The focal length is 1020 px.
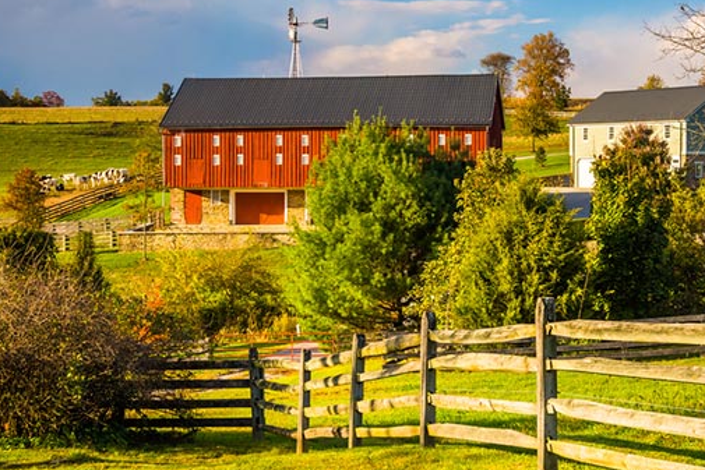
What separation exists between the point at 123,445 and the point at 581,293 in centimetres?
1384

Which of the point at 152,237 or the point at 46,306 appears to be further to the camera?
the point at 152,237

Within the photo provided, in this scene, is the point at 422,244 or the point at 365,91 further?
the point at 365,91

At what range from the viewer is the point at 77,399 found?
525 inches

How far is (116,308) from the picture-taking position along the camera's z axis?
15.1m

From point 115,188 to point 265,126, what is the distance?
18518 millimetres

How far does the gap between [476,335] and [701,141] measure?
59331 mm

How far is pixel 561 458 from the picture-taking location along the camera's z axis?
9.99 meters

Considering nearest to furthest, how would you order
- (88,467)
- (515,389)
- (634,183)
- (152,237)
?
(88,467)
(515,389)
(634,183)
(152,237)

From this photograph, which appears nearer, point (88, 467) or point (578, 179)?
point (88, 467)

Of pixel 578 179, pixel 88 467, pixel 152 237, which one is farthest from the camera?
pixel 578 179

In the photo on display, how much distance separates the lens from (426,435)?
11340mm

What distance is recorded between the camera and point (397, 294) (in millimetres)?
32315

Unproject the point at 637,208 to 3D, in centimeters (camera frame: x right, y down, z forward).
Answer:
(759, -70, 2677)

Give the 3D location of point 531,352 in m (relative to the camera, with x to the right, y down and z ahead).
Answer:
(3.88, 2.55, 22.08)

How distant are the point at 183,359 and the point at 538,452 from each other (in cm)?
698

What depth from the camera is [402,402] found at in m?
11.8

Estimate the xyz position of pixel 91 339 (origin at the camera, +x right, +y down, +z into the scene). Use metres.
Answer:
(-3.39, 1.35, 13.60)

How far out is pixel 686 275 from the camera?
29237mm

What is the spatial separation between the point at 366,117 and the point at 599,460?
170 feet

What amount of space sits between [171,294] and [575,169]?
40649 mm

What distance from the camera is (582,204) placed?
55.4 m

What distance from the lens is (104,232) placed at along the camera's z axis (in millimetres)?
59469
